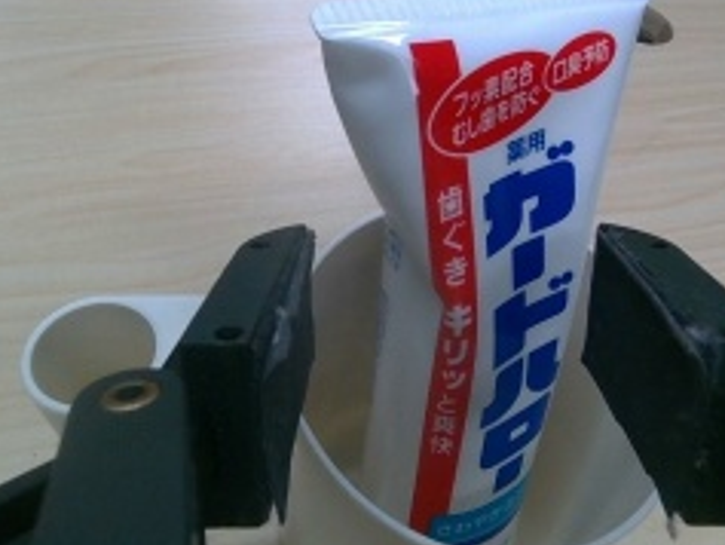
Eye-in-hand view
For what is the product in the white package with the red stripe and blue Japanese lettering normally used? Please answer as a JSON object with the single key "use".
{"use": "cleaning teeth"}
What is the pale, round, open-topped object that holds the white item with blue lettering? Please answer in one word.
Cup
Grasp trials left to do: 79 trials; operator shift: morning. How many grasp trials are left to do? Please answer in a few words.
79 trials
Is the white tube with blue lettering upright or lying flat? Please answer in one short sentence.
The tube is upright.
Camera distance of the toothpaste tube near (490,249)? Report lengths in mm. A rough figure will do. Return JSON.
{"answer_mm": 106}
